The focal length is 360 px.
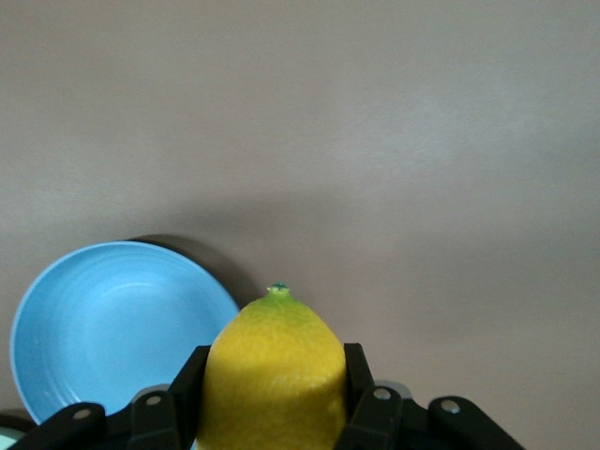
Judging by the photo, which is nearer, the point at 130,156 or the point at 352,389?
the point at 352,389

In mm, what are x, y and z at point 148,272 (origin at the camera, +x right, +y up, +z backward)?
(-124, -37, -292)

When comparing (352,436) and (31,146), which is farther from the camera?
(31,146)

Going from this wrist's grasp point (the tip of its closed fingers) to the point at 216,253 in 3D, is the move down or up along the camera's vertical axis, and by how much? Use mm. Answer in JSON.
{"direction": "up", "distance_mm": 37}

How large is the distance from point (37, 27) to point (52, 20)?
0.043 ft

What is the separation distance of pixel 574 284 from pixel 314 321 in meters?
0.259

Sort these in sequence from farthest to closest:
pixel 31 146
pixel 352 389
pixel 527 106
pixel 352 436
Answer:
pixel 31 146, pixel 527 106, pixel 352 389, pixel 352 436

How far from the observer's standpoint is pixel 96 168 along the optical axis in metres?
0.296

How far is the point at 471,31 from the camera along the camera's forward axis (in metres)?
0.270

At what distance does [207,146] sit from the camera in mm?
290

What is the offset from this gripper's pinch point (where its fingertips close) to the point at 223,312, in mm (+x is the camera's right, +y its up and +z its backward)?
(-52, -9, -125)

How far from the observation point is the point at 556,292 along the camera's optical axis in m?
0.291

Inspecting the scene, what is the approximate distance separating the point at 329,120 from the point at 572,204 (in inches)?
7.95

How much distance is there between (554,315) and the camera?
0.293m

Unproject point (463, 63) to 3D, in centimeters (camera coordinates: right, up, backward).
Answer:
(12.3, 12.4, -27.3)

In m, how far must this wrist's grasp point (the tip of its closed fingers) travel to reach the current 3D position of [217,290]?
0.131

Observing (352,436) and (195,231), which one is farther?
(195,231)

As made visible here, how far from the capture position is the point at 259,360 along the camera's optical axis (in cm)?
12.4

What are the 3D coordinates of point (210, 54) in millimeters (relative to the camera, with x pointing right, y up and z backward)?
(-71, 134, -281)

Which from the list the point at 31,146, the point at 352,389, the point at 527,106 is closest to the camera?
the point at 352,389

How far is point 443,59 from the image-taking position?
27.4cm

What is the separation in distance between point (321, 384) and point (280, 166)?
195 mm

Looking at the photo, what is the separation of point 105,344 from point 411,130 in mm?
306

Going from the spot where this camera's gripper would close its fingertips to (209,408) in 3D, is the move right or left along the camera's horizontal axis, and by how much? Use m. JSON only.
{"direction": "left", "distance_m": 0.021}

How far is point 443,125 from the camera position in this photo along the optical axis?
28.0 centimetres

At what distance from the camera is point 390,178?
286 mm

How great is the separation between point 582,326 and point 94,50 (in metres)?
0.452
